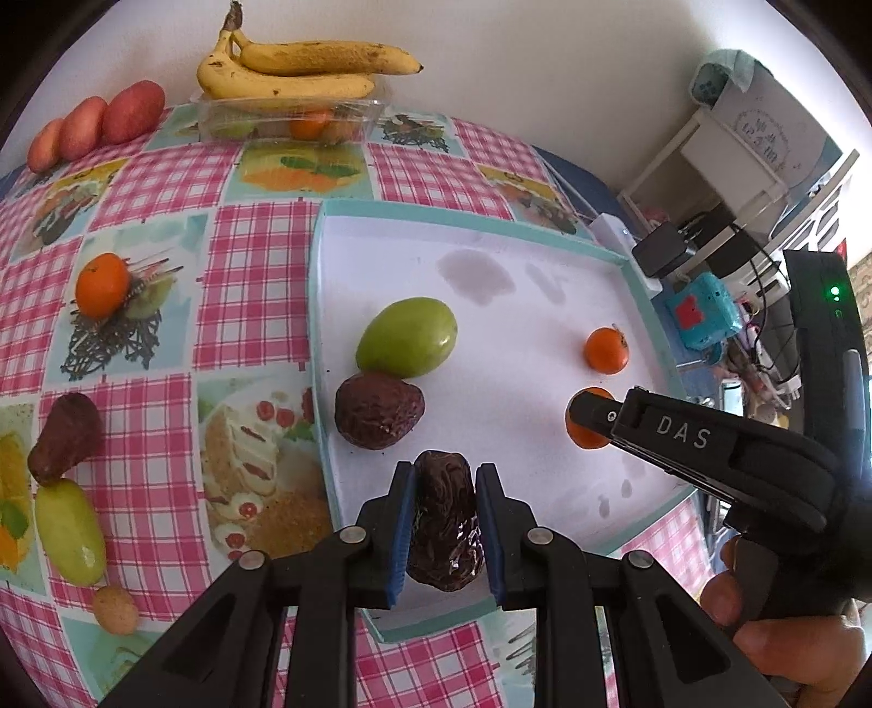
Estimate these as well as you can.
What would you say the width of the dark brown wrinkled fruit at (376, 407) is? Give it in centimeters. 3.7 cm
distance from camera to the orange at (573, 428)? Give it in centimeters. 17.9 cm
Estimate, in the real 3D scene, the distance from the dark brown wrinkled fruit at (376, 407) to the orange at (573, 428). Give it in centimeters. 11.1 cm
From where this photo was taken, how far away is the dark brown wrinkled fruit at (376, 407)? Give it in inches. 5.4 in
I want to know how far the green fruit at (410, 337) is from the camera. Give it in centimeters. 15.1 cm
